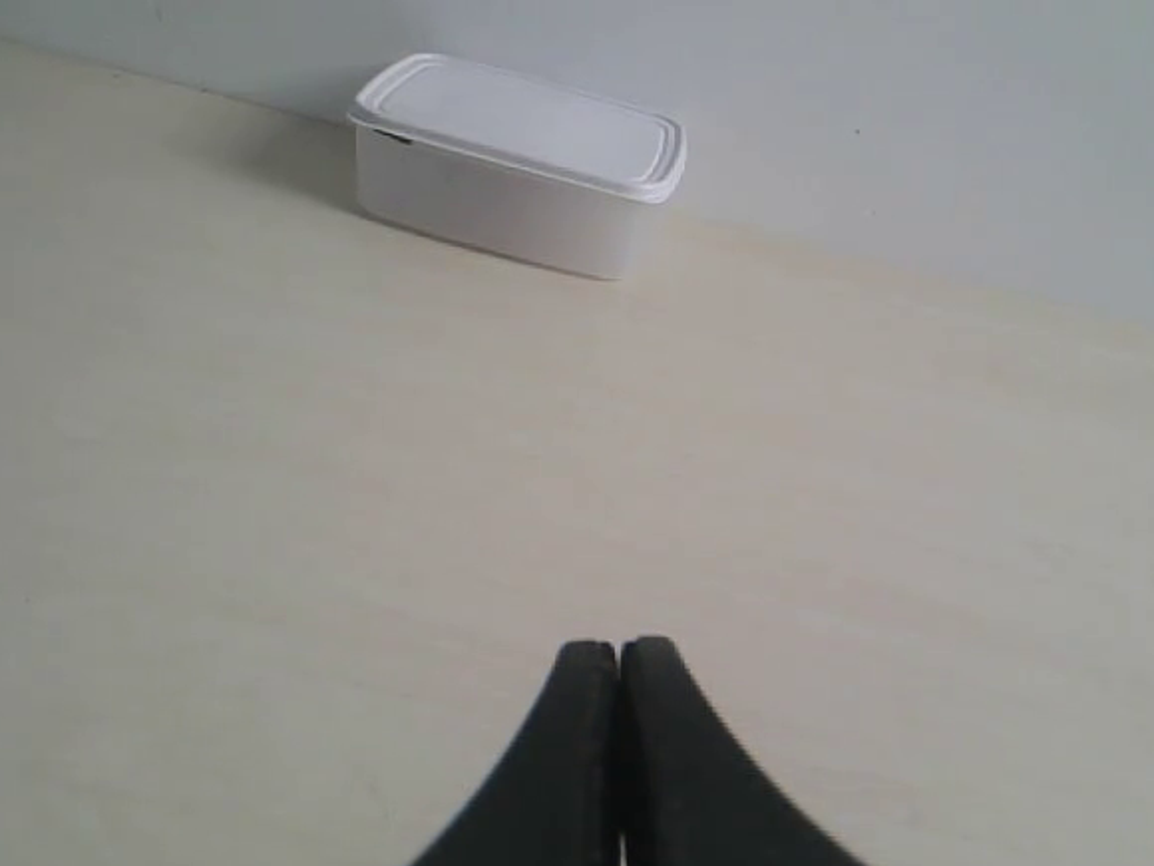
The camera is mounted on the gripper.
[request] Would you mind estimating how wide the white container @ 510,164 is?
[reply] 173 millimeters.
[request] Compute the depth of the white container @ 510,164 in camera coordinates.
[reply] 532 millimeters.
